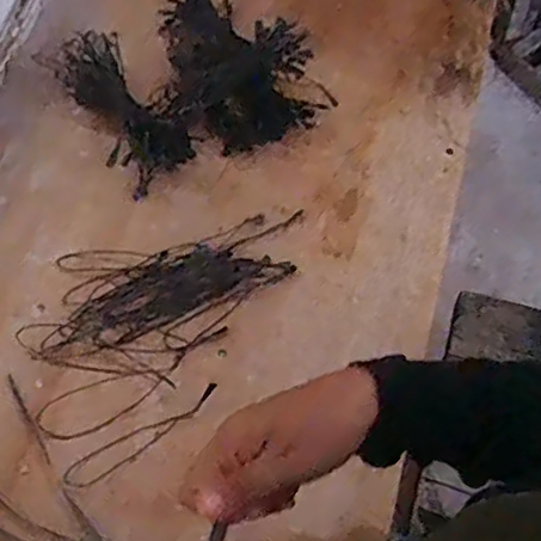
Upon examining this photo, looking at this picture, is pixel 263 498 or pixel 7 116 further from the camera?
pixel 7 116

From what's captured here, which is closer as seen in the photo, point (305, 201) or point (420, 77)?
point (305, 201)

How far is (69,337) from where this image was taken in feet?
1.974

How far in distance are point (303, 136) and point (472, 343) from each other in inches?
14.55

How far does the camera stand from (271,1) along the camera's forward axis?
0.783 m

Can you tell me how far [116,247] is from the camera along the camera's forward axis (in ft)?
2.142

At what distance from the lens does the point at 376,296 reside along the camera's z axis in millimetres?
648

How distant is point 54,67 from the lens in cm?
72.9

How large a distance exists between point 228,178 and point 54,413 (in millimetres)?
275

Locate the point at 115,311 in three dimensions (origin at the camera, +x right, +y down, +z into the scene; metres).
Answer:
(-0.135, 0.036, 0.616)

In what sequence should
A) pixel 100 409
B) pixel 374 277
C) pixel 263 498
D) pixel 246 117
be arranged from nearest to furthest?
pixel 263 498 → pixel 100 409 → pixel 374 277 → pixel 246 117

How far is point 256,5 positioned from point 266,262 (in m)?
0.305

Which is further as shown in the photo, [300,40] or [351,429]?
[300,40]

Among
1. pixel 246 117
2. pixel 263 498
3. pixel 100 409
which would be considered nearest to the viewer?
pixel 263 498

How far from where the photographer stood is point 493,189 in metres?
1.570

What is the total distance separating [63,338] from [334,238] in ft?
0.864

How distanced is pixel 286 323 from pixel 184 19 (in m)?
0.342

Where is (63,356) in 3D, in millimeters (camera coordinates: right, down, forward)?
(-177, 74, 599)

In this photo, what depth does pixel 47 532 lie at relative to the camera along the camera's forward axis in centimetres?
52.5

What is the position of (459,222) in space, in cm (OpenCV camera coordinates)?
(40.5, -9.9, 154.6)

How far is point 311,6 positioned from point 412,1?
0.116m

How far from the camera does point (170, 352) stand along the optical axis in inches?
23.79

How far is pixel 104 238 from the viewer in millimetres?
660
